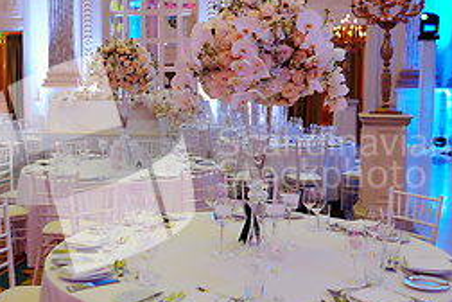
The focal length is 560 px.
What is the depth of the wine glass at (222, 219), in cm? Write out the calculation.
Edge pixels: (223, 200), (223, 255)
True span ≈ 25.4 cm
Apparent span = 255 - 200 = 55 px
Distance = focal length · true span / apparent span = 560 · 25.4 / 55 = 258.6 cm
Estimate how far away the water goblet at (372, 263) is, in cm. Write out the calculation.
Edge pixels: (373, 236), (373, 286)
True span ≈ 19.5 cm
Apparent span = 286 - 236 = 50 px
Distance = focal length · true span / apparent span = 560 · 19.5 / 50 = 218.4 cm
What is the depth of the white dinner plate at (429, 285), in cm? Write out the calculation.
Edge pixels: (403, 281), (450, 287)
True span ≈ 18.2 cm
Apparent span = √((450 - 403)² + (287 - 281)²) = 47 px
Distance = focal length · true span / apparent span = 560 · 18.2 / 47 = 216.9 cm
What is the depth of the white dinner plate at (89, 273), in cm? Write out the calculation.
Edge pixels: (57, 273), (113, 273)
True span ≈ 22.7 cm
Apparent span = 113 - 57 = 56 px
Distance = focal length · true span / apparent span = 560 · 22.7 / 56 = 227.0 cm
